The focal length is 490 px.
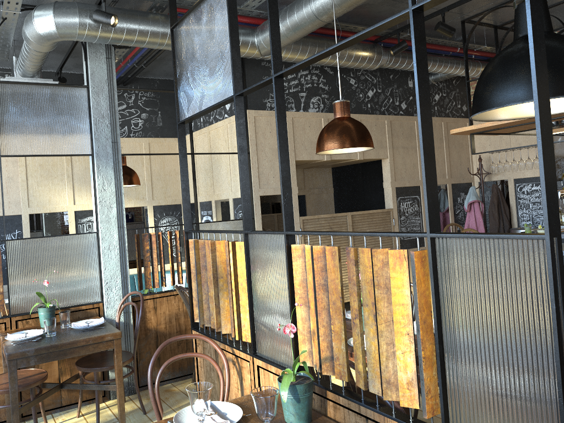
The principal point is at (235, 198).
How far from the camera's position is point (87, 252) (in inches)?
162

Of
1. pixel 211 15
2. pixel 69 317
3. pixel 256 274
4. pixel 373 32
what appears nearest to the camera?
pixel 373 32

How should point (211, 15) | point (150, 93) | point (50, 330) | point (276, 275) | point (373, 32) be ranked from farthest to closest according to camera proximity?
point (150, 93) → point (50, 330) → point (211, 15) → point (276, 275) → point (373, 32)

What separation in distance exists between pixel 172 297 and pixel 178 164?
2.42m

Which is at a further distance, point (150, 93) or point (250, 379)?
point (150, 93)

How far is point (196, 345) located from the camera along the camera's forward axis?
2928 mm

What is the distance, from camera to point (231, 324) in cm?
252

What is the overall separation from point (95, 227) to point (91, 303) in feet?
2.14

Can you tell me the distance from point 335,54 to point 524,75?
3018 mm

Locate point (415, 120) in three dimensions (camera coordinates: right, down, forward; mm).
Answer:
(2262, -984, 6119)

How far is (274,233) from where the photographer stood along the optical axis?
2.11 m

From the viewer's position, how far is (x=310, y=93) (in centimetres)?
535

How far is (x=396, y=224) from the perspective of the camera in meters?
5.87

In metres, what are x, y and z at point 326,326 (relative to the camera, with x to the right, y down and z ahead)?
(0.35, 0.49, 1.87)

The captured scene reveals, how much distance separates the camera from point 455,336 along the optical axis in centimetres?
137

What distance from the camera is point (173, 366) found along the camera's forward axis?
4418mm

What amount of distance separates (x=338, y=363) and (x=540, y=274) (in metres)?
0.86

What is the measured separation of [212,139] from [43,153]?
214 centimetres

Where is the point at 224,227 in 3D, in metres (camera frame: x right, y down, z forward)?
(-0.11, 0.28, 4.77)

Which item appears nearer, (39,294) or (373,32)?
(373,32)

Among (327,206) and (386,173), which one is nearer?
(386,173)

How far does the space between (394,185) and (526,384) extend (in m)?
4.88

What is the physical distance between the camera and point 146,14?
3816 millimetres
